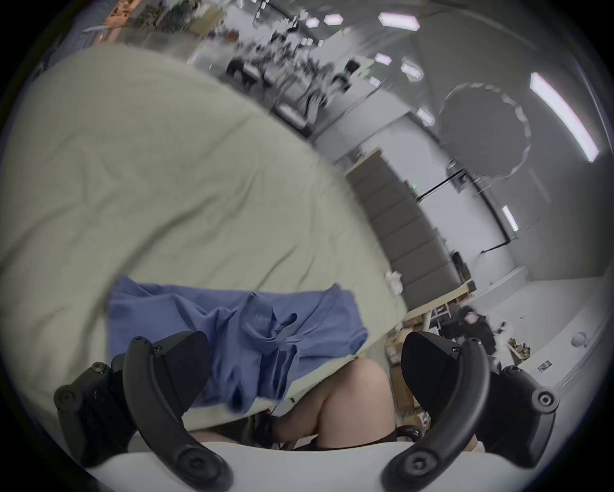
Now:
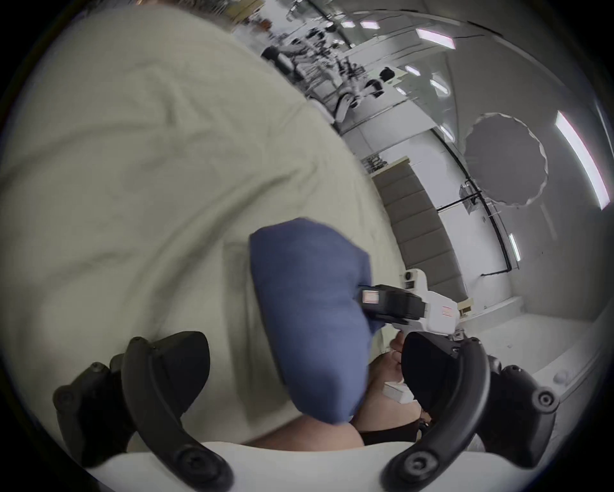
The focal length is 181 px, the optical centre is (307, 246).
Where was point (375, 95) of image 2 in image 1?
[343, 90]
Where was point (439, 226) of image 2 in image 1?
[419, 215]
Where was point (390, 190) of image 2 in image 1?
[365, 185]
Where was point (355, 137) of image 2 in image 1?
[331, 136]
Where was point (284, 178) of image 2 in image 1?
[192, 212]
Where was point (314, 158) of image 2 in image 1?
[247, 175]
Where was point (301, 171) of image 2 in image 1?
[219, 197]
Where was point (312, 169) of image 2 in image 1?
[239, 189]
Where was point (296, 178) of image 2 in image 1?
[210, 207]
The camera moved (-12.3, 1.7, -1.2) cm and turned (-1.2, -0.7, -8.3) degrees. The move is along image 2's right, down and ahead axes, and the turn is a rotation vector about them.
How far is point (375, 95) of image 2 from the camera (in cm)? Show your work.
Match in image 1: (343, 90)
Lens distortion: too large to triangulate
Depth ≈ 189.1 cm
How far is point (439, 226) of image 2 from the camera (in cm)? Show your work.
Match in image 1: (419, 215)
Lens distortion: too large to triangulate
Depth ≈ 96.7 cm
